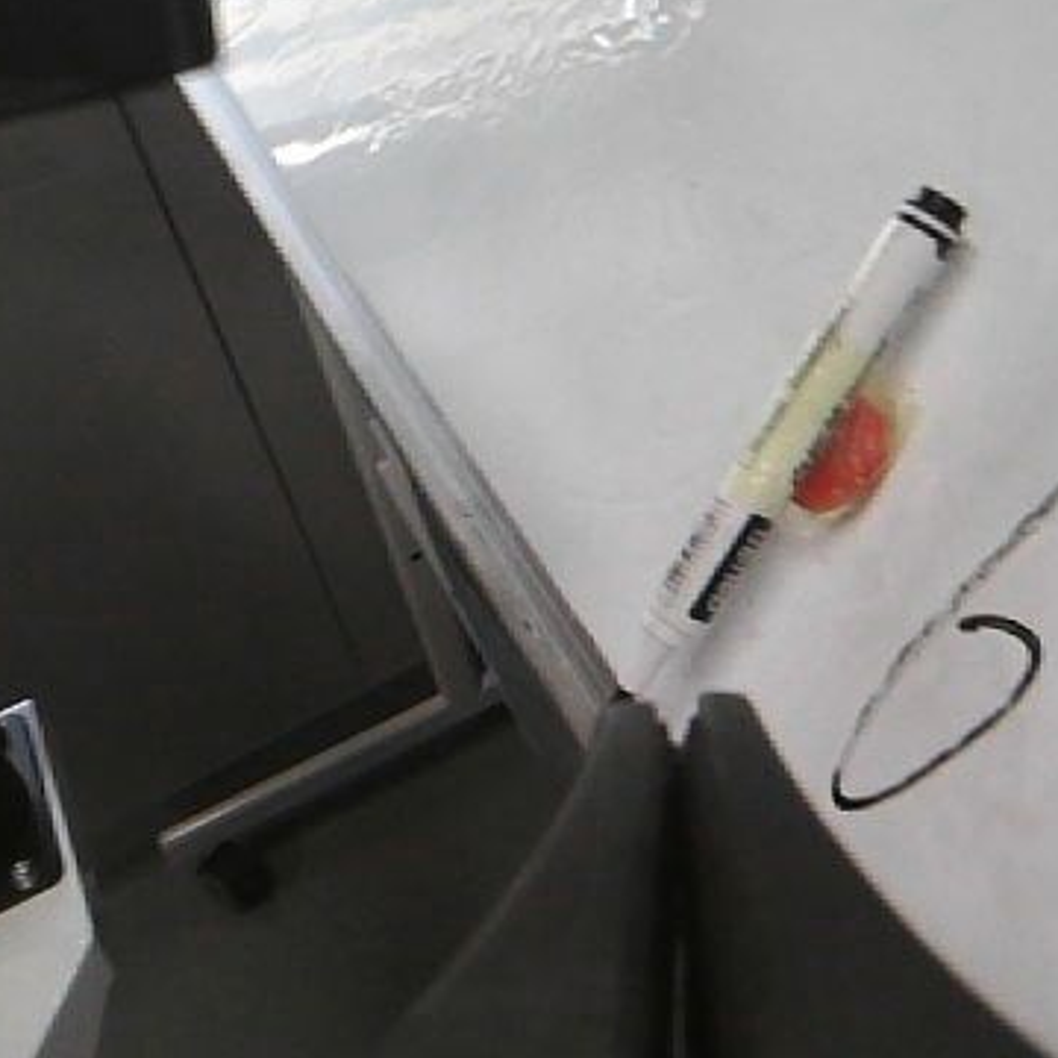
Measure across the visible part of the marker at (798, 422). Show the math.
True span ≈ 14.2 cm
Opposite edges: (633, 673), (947, 197)
Apparent span = √((947 - 633)² + (673 - 197)²) = 570 px
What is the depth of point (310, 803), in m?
1.394
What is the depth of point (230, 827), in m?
1.363
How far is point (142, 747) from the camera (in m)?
1.297
